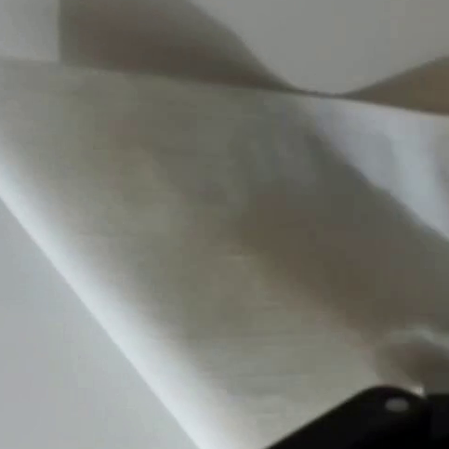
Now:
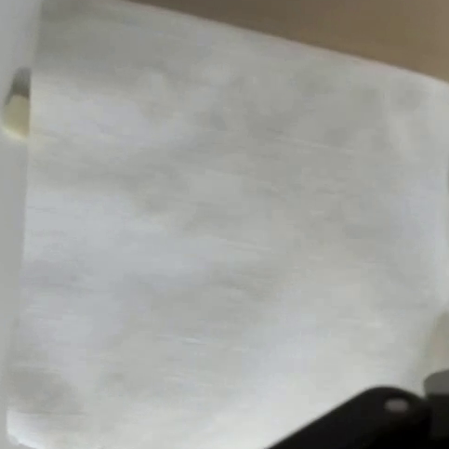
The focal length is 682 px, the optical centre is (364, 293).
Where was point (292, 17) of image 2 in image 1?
[158, 56]
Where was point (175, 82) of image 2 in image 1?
out of view
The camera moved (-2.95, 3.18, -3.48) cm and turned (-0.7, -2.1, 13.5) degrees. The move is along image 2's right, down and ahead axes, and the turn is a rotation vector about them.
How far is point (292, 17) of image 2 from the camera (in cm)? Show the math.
In image 1: (158, 56)
Lens distortion: small
With the camera's turn undone = (158, 56) rotated by (0.7, 2.1, -13.5) degrees = (134, 101)
Parallax in x = 134 - 292 = -158 px
Pixels from centre = 134 - 364 = -230 px
Depth = (focal length × move right - pixels from centre × move ahead) / parallax = (682 × (-2.95) - (-230) × (-3.48)) / (-158) = (-2011.9 - 800.4) / (-158) = -2812.3 / (-158) = 17.8 cm
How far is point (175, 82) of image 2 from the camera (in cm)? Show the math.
In image 1: out of view, so can't triangulate
Depth by eye ≈ 17.0 cm
